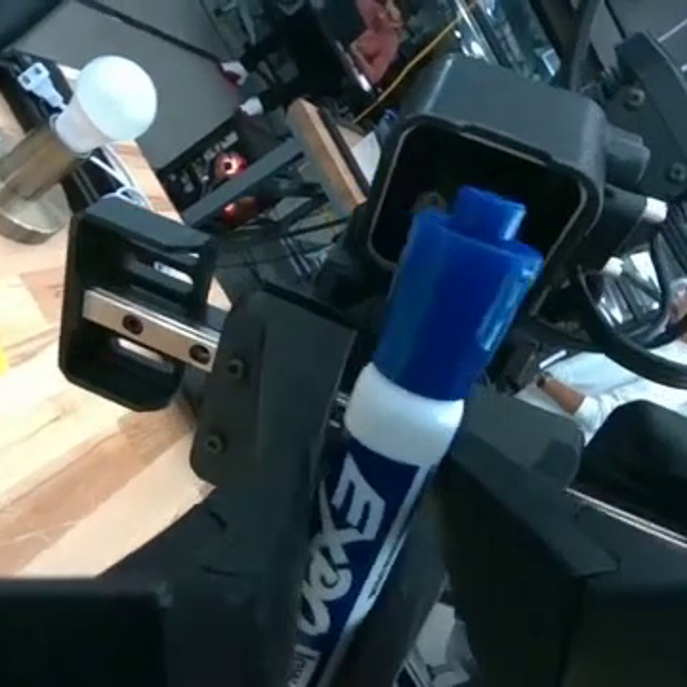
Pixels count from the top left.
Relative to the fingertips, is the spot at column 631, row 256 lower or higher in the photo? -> higher
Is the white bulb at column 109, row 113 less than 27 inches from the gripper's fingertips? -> yes
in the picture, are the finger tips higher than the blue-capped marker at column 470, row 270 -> no
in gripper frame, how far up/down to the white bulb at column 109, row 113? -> 2.5 inches up
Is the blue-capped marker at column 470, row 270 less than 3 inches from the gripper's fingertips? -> yes
